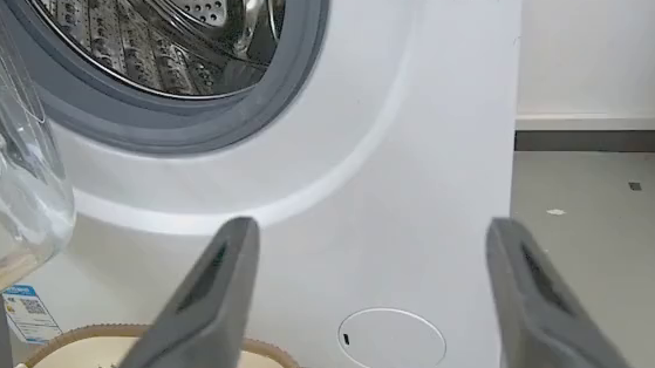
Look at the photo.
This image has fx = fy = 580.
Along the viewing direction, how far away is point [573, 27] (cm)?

~85.9 cm

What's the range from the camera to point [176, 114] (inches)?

~21.6 in

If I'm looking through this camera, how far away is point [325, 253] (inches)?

~21.4 in

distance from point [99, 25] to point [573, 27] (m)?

~0.671 m

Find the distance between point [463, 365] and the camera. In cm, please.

~59.8 cm

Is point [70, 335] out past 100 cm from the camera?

Nope

